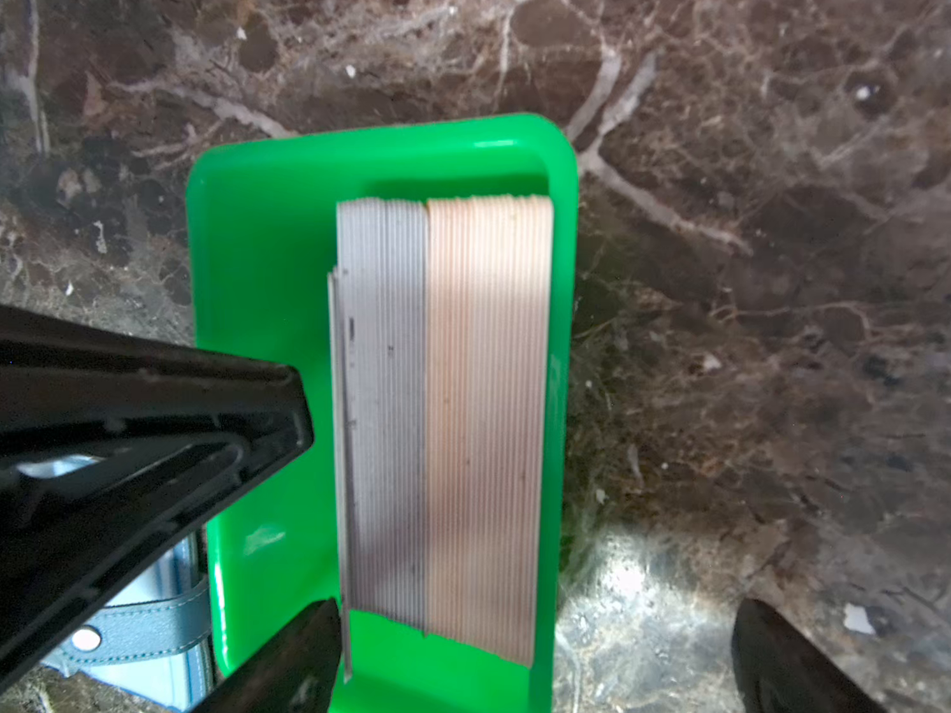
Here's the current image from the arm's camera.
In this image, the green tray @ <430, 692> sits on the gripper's left.
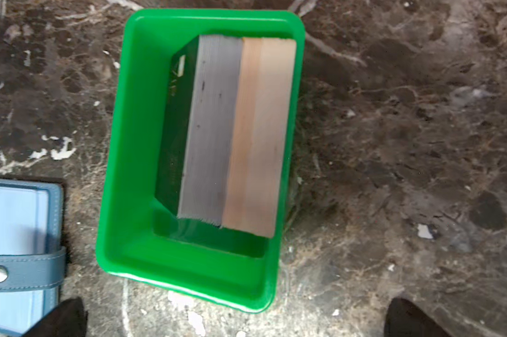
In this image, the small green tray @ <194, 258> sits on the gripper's left.
